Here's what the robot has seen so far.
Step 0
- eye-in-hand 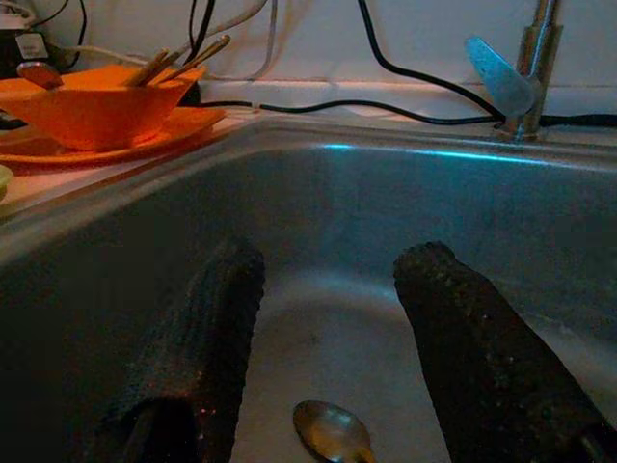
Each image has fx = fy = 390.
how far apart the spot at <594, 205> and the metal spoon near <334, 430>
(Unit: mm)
approx. 263 mm

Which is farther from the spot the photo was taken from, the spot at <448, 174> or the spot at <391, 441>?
the spot at <448, 174>

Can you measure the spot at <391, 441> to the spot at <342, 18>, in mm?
approx. 410 mm

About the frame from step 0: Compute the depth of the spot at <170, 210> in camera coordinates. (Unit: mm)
approx. 300 mm

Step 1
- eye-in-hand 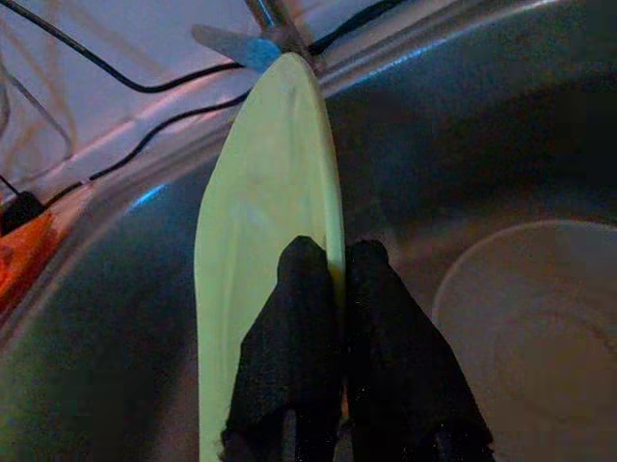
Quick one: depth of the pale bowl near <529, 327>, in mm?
approx. 289 mm

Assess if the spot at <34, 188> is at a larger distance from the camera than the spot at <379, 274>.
yes

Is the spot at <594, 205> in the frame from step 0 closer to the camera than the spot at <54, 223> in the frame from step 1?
yes

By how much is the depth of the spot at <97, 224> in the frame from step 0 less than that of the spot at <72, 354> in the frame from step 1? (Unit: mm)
62 mm

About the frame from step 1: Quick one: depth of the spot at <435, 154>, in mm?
approx. 318 mm

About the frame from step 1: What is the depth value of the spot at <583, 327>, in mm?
approx. 270 mm

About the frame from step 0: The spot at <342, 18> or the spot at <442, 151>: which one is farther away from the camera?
the spot at <342, 18>

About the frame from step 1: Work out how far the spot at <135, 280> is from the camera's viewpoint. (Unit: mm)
approx. 364 mm

